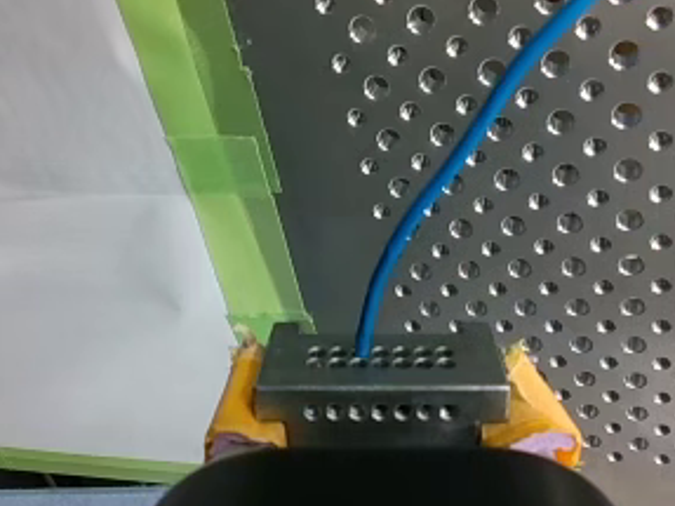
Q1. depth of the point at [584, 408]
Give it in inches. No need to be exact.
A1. It's roughly 13 inches from the lens.

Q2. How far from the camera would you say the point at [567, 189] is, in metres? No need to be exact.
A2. About 0.26 metres from the camera.

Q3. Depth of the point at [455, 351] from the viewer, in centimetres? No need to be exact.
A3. 14 centimetres, roughly.

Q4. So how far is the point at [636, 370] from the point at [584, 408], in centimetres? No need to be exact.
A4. 4 centimetres

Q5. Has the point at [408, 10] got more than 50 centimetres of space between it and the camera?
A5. no

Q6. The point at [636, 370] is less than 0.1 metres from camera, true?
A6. no

